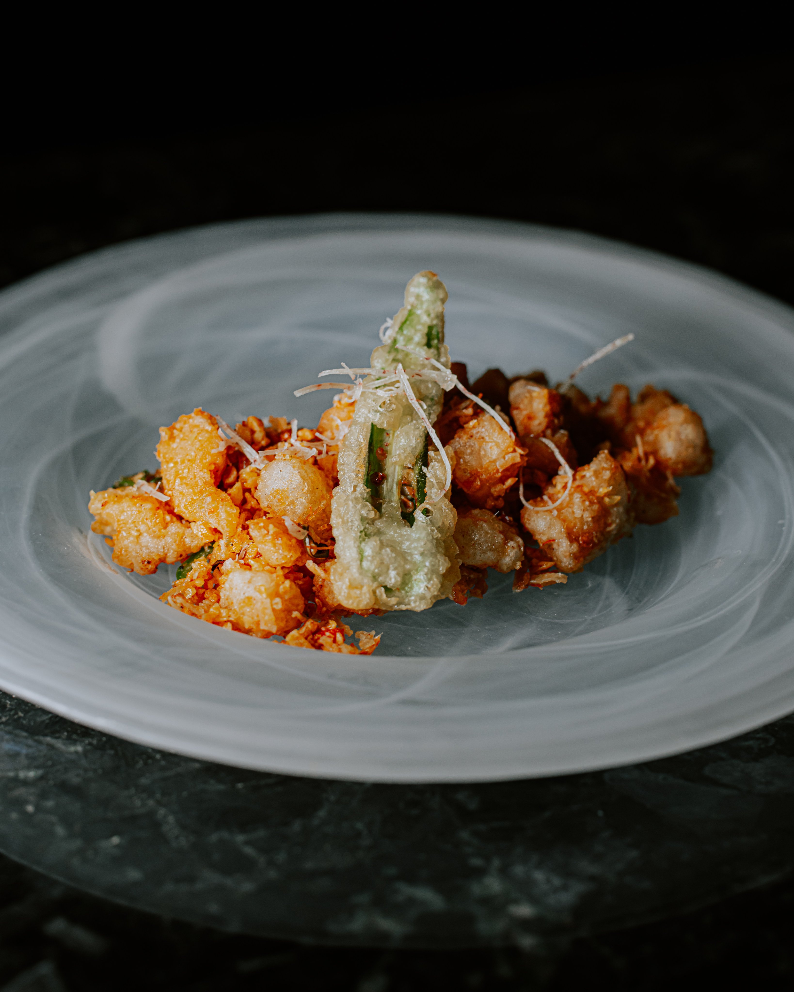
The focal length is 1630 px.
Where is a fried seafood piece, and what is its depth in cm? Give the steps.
Pixel: (196, 471)
Edge pixels: (181, 417), (224, 537)
Size in the image = sqrt((224 - 181)^2 + (537 - 417)^2) = 127 px
Actual size: about 3.4 cm
Depth = focal length * actual size / size in the image = 1630 * 3.4 / 127 = 43.6 cm
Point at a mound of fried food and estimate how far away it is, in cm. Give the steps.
Pixel: (496, 502)
Edge pixels: (109, 542), (710, 452)
Size in the image = sqrt((710 - 109)^2 + (542 - 452)^2) = 608 px
Actual size: about 16.5 cm
Depth = focal length * actual size / size in the image = 1630 * 16.5 / 608 = 44.2 cm
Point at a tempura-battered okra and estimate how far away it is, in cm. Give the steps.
Pixel: (396, 471)
Edge pixels: (384, 608), (417, 275)
Size in the image = sqrt((417 - 384)^2 + (608 - 275)^2) = 335 px
Actual size: about 8.8 cm
Depth = focal length * actual size / size in the image = 1630 * 8.8 / 335 = 42.8 cm
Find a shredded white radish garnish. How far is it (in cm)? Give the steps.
Pixel: (427, 427)
Edge pixels: (399, 364), (451, 484)
Size in the image = sqrt((451 - 399)^2 + (484 - 364)^2) = 131 px
Actual size: about 3.4 cm
Depth = focal length * actual size / size in the image = 1630 * 3.4 / 131 = 42.3 cm
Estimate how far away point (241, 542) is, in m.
0.430
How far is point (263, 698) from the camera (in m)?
0.385
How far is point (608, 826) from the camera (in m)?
0.384
